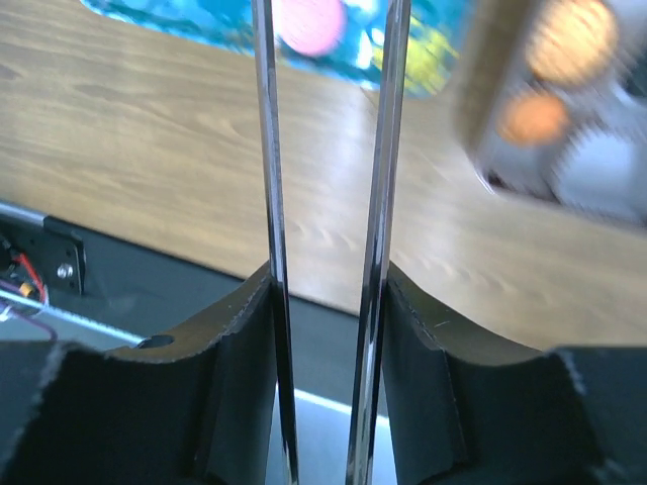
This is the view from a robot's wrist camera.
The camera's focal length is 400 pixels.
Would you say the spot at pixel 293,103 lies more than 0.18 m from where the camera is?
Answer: Yes
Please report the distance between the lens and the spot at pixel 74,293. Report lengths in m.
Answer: Approximately 0.42 m.
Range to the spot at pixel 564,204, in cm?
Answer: The depth is 26 cm.
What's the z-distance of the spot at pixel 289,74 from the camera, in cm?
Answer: Roughly 28 cm.
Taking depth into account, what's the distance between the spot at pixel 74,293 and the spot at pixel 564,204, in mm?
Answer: Approximately 466 mm.
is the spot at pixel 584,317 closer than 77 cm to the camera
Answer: Yes
